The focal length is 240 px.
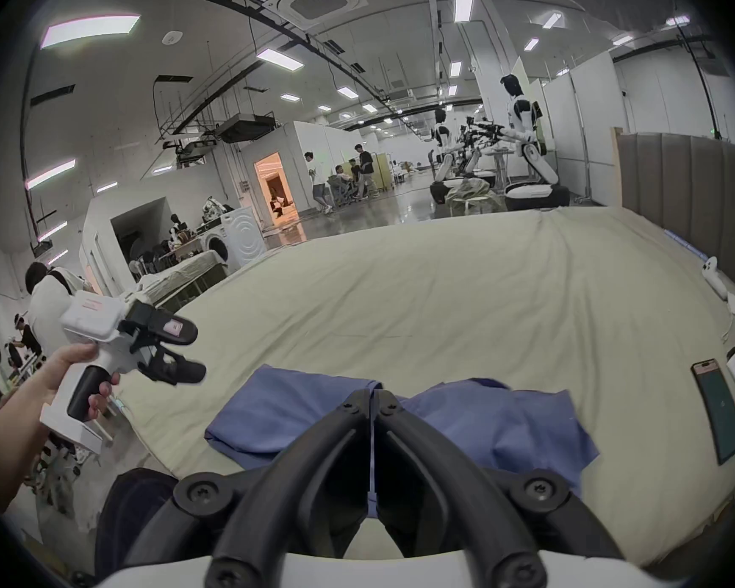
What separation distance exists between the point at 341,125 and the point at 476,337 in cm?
909.1

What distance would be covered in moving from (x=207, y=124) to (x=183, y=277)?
7.186 m

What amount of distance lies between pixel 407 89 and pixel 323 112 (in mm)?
3079

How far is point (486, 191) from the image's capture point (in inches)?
54.63

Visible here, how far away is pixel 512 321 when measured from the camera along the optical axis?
33.9 cm

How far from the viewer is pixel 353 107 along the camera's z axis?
21.895 ft

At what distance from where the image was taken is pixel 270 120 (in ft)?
19.630

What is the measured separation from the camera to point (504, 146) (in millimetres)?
3034

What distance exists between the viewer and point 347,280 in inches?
25.69

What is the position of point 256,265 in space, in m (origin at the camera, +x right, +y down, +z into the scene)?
(-0.576, -0.145, 1.163)

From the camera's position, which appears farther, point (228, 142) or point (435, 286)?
point (228, 142)

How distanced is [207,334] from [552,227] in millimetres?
1134

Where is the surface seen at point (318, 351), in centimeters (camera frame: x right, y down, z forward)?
(-8.6, 10.0, 40.9)

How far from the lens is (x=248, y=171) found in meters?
7.140

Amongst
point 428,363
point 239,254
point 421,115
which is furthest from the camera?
point 421,115

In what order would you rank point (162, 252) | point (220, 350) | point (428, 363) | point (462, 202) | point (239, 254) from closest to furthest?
point (428, 363)
point (220, 350)
point (462, 202)
point (239, 254)
point (162, 252)

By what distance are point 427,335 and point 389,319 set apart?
0.296ft

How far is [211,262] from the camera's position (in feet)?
6.186

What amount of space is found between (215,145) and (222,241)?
20.816 ft

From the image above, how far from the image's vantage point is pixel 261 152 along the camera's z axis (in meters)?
6.741

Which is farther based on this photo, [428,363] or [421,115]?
[421,115]

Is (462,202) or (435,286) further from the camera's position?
(462,202)

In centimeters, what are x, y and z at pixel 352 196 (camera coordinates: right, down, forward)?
(-47.2, -298.3, 701.8)
